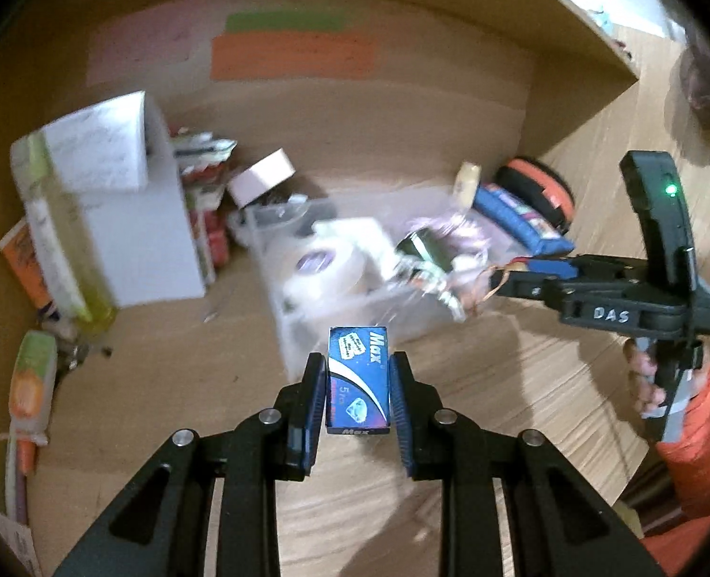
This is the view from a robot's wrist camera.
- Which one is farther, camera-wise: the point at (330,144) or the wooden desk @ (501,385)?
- the point at (330,144)
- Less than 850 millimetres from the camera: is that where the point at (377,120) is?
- yes
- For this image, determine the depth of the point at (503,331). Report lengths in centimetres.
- 28.0 centimetres
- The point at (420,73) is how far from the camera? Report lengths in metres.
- 0.326 metres
